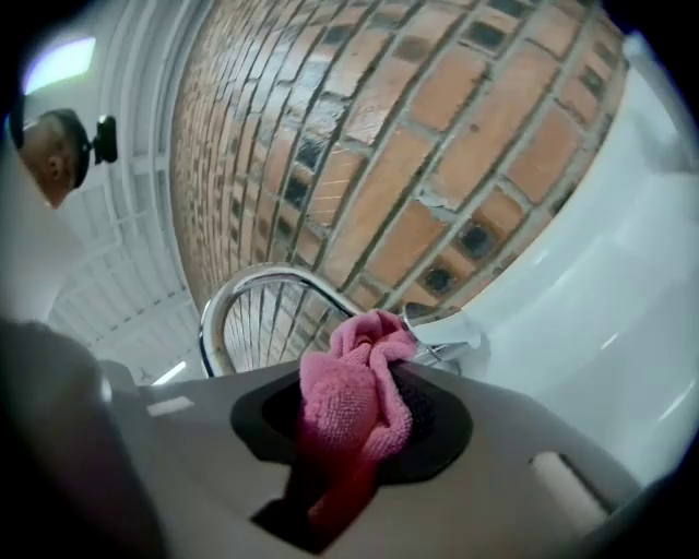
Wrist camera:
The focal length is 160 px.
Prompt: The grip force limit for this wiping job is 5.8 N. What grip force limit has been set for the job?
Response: 5.8 N

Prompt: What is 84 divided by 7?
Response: 12

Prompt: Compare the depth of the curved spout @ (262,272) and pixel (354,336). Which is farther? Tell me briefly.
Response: The curved spout @ (262,272), I'd say.

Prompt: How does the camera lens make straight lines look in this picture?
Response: Curved, like a fisheye

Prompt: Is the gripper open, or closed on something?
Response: Closed on something

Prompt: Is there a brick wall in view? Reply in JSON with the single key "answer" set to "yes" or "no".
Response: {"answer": "yes"}

